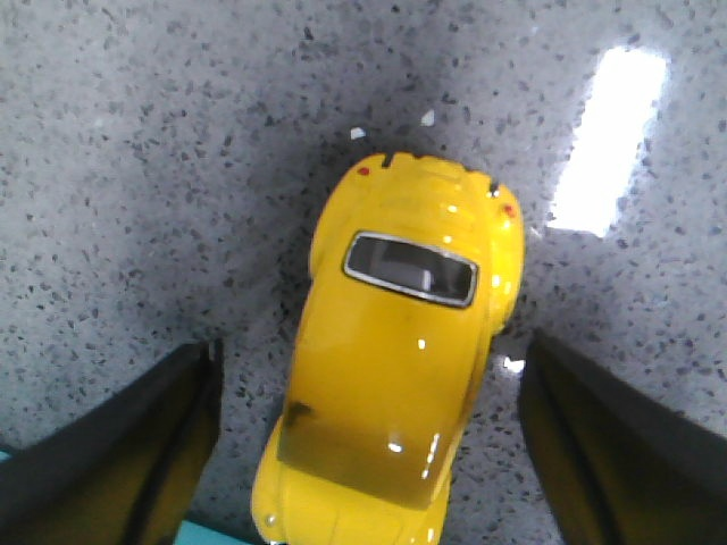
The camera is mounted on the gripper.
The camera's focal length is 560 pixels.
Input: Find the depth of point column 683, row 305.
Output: 133 millimeters
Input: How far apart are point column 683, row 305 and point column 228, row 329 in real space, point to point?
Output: 117 millimeters
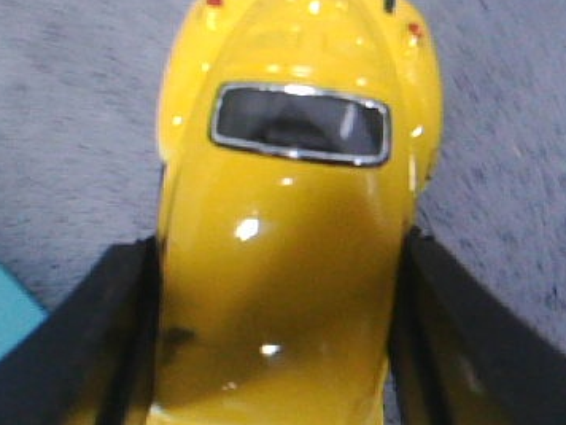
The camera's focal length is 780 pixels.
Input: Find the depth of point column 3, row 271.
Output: 343 millimeters
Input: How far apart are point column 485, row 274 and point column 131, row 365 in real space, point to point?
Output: 213 millimeters
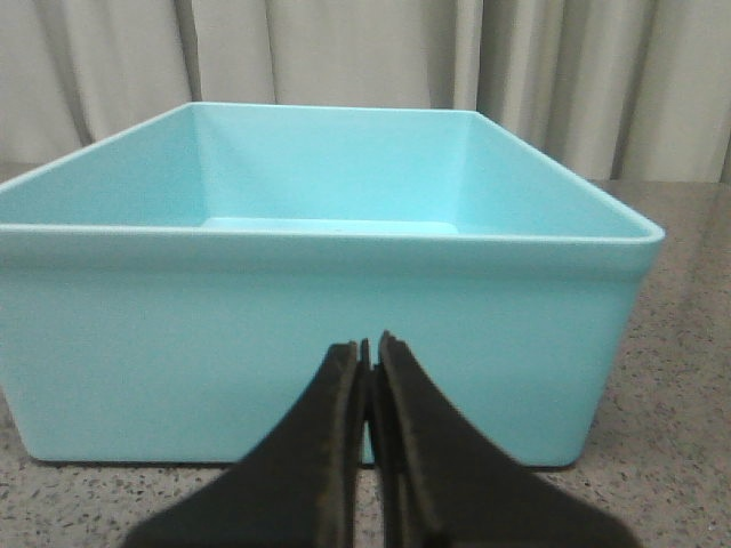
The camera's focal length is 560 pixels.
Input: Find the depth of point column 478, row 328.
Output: 194 millimeters
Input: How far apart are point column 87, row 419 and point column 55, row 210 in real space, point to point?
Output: 99 millimeters
